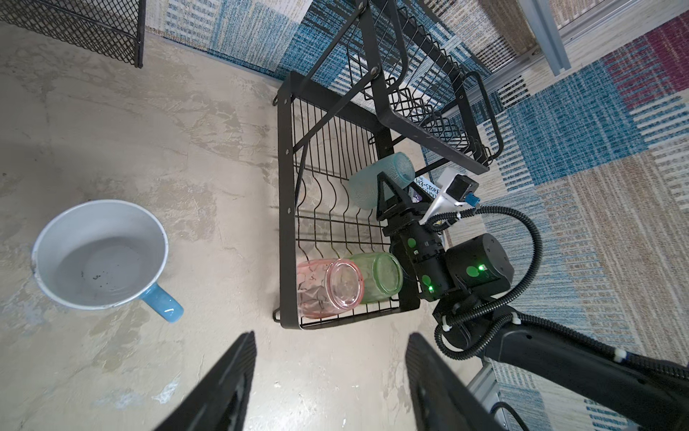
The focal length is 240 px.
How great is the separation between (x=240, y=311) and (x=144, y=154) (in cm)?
23.7

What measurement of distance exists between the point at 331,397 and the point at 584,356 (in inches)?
13.32

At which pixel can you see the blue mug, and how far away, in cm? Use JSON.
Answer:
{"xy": [100, 253], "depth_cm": 26.3}

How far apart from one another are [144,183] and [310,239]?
0.248 meters

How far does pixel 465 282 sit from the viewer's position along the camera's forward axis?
1.104ft

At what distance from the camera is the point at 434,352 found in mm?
78

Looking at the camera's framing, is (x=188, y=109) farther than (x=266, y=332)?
Yes

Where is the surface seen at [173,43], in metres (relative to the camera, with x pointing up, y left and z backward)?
(0.251, 0.258, -0.388)

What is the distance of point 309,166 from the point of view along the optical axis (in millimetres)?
480

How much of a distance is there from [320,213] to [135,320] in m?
0.295

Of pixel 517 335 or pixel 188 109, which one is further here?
pixel 188 109

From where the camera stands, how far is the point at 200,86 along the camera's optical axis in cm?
39.7

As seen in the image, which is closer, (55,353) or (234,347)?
(234,347)

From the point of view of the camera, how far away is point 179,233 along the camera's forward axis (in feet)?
1.049

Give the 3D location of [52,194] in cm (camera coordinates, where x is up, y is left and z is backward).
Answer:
(1.5, 30.3, -25.9)

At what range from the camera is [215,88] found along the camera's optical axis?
1.354 feet

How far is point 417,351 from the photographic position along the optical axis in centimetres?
8.5

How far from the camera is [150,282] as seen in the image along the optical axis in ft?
0.678
